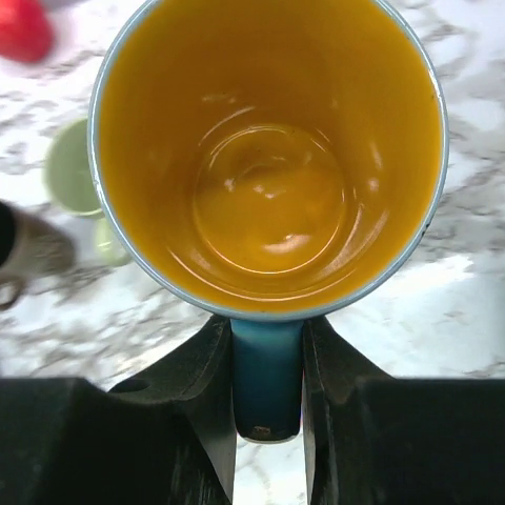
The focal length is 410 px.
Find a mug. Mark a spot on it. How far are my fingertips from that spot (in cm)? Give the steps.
Where the fingertips would meet: at (272, 309), depth ≈ 14.9 cm
Mug: at (268, 136), depth ≈ 15.3 cm
Forward = object depth − fingertip depth = 15.3 − 14.9 = 0.4 cm
Right of the fingertips ≈ -0.1 cm
Down from the fingertips ≈ -6.4 cm
Straight-line distance = √(forward² + right² + down²) = √(0.4² + (-0.1)² + (-6.4)²) = 6.4 cm
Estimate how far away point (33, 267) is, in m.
0.368
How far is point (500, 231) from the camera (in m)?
0.352
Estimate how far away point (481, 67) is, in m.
0.379
